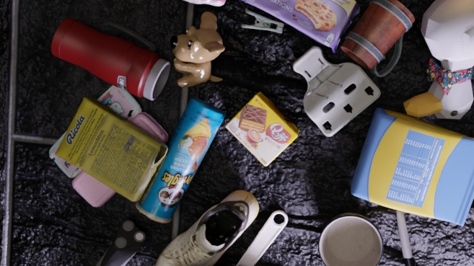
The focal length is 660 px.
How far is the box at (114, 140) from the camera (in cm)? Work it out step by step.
Edge pixels: (76, 112), (149, 185)
Actual span ~ 19.1 cm
Apparent span = sqrt((149 - 76)**2 + (185 - 112)**2) = 103 px
Depth = focal length * actual span / apparent span = 660 * 19.1 / 103 = 122.4 cm
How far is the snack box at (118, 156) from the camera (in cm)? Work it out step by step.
Edge pixels: (69, 124), (154, 175)
Actual span ~ 17.6 cm
Apparent span = sqrt((154 - 69)**2 + (175 - 124)**2) = 99 px
Depth = focal length * actual span / apparent span = 660 * 17.6 / 99 = 117.3 cm
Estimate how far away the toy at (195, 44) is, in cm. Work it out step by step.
Edge pixels: (203, 12), (203, 82)
Actual span ~ 12.4 cm
Apparent span = 82 - 12 = 70 px
Depth = focal length * actual span / apparent span = 660 * 12.4 / 70 = 116.9 cm
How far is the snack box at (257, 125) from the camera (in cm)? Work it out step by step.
Edge pixels: (241, 108), (283, 150)
Actual span ~ 10.7 cm
Apparent span = sqrt((283 - 241)**2 + (150 - 108)**2) = 59 px
Depth = focal length * actual span / apparent span = 660 * 10.7 / 59 = 119.7 cm
